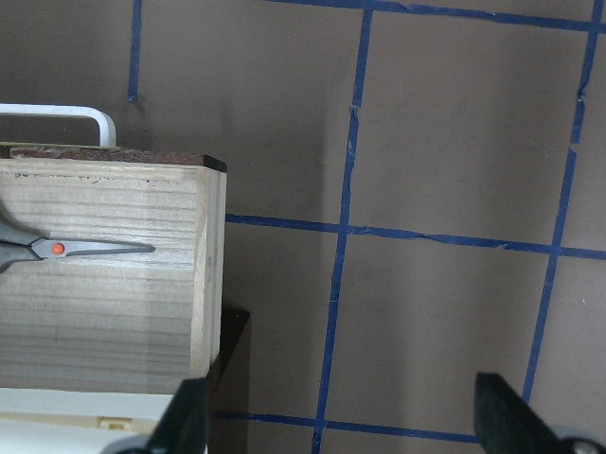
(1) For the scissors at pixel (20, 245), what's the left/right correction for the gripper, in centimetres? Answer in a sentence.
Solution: The arm's lateral step to align the jaws with the scissors at pixel (20, 245) is 25.9 cm to the left.
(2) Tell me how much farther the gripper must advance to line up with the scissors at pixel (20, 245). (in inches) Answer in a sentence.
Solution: The approach-axis offset between the TCP and the scissors at pixel (20, 245) is 8.8 in.
